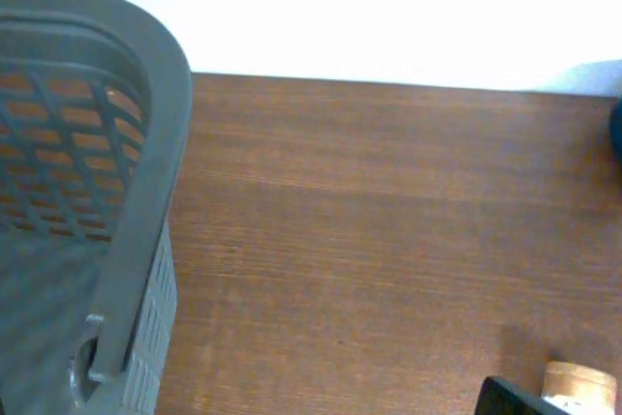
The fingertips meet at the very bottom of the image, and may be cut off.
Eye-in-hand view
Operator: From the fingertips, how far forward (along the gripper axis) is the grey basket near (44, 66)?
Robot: That'd be 19 cm.
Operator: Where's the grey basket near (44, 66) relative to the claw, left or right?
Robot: Easy: left.
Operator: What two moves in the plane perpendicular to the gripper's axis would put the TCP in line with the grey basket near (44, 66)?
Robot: You'd move 10 cm to the left and 4 cm up.
